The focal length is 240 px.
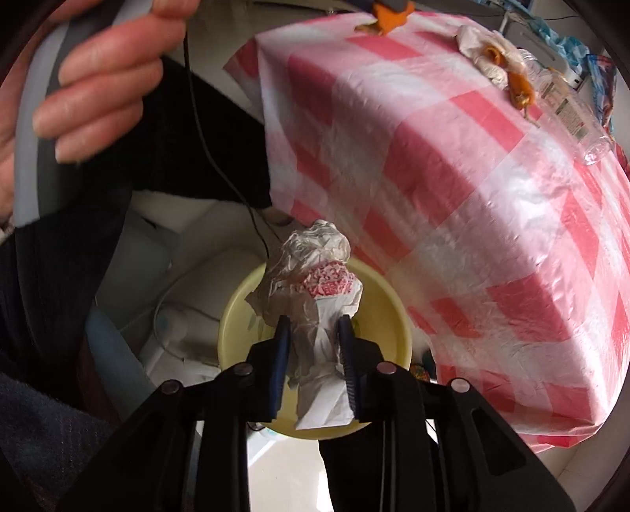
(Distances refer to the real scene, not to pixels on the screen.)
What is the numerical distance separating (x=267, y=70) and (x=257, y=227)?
40.4 cm

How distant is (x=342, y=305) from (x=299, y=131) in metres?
0.189

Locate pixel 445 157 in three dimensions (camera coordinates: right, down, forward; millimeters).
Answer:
(69, -57, 106)

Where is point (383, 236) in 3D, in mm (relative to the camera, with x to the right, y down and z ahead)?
(68, -28, 233)

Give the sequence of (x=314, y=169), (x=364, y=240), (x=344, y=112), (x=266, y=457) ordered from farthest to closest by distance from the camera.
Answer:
(x=266, y=457) > (x=364, y=240) > (x=314, y=169) > (x=344, y=112)

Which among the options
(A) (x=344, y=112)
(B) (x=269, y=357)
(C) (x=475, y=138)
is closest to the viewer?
(B) (x=269, y=357)

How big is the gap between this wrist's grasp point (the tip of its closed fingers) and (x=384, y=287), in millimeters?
145

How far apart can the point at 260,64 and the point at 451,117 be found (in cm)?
17.7

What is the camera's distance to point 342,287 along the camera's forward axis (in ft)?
0.374

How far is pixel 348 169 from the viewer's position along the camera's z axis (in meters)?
0.198

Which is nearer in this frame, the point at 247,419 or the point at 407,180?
the point at 247,419

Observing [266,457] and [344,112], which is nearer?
[344,112]

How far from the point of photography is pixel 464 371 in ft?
0.810

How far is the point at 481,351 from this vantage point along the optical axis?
192 millimetres

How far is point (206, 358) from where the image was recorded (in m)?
0.453

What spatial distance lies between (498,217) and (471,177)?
0.025 meters

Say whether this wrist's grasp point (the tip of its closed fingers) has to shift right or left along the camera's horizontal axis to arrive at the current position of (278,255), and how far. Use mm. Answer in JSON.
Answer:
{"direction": "left", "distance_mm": 20}

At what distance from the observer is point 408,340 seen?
0.238 metres

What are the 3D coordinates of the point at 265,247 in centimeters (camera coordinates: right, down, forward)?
(-11.0, -3.9, 53.8)

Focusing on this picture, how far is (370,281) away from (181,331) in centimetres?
44.1

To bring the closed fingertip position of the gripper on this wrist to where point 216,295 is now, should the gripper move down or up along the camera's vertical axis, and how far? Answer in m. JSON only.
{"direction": "down", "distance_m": 0.032}

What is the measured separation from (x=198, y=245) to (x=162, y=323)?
21.1 centimetres

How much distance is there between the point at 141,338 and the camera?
0.446 meters

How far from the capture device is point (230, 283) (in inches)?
20.43

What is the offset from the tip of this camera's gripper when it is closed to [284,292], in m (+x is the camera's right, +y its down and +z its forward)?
(-0.016, -0.023, -0.012)

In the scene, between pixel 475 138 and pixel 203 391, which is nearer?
pixel 203 391

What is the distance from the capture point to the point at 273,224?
55.3 centimetres
